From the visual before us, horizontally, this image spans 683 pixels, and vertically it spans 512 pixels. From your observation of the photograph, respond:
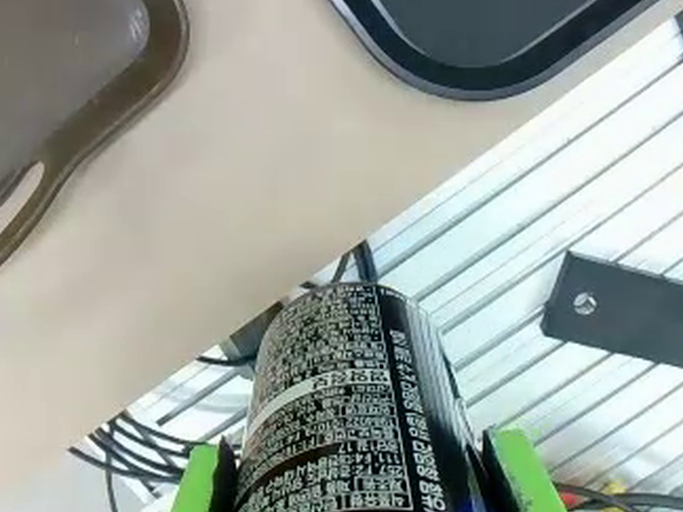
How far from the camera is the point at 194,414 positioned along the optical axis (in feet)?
1.77

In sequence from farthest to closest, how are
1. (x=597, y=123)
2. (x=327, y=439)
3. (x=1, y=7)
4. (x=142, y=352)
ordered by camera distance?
(x=597, y=123) → (x=142, y=352) → (x=1, y=7) → (x=327, y=439)

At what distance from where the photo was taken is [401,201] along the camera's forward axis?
355mm

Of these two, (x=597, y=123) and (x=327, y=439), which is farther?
(x=597, y=123)

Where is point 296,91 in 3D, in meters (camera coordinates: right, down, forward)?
(-0.020, -0.074, 0.339)

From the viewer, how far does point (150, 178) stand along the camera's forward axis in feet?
1.16

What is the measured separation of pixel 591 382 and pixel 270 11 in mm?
374

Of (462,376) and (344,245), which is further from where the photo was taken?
(462,376)

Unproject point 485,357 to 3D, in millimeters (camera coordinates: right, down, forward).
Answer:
(104, 73, 544)

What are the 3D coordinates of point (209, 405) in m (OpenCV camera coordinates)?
(-0.094, 0.107, 0.536)

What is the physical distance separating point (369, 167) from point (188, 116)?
0.09 m

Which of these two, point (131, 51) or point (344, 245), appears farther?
point (344, 245)

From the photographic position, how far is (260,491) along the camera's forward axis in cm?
13.2

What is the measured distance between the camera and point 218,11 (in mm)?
327

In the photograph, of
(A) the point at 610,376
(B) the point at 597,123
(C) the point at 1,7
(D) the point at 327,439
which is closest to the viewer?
(D) the point at 327,439

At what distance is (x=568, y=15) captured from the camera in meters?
0.32

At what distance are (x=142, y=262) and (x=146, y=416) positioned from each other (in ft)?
0.71

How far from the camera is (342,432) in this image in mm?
141

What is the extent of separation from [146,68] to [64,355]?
0.16 metres

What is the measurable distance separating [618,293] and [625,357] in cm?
5.7

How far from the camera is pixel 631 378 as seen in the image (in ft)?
1.81

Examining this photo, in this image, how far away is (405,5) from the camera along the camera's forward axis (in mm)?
322

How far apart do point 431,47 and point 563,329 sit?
0.27 m
